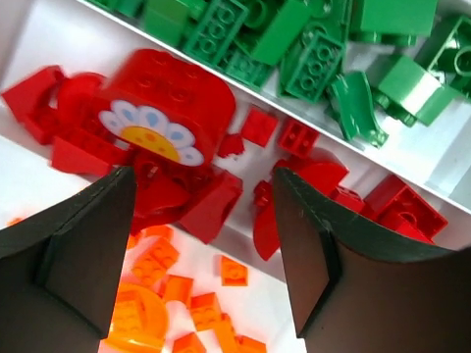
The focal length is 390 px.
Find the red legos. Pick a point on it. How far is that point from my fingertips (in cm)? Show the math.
Where the fingertips would meet: pixel (200, 174), depth ≈ 14.9 cm
Red legos: pixel (159, 102), depth ≈ 16.6 cm
Forward = object depth − fingertip depth = 16.6 − 14.9 = 1.7 cm
Right of the fingertips ≈ -1.8 cm
Down from the fingertips ≈ -2.9 cm
Distance = √(forward² + right² + down²) = √(1.7² + (-1.8)² + (-2.9)²) = 3.8 cm
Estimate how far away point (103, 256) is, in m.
0.111
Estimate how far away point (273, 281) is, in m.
0.234
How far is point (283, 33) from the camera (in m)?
0.174
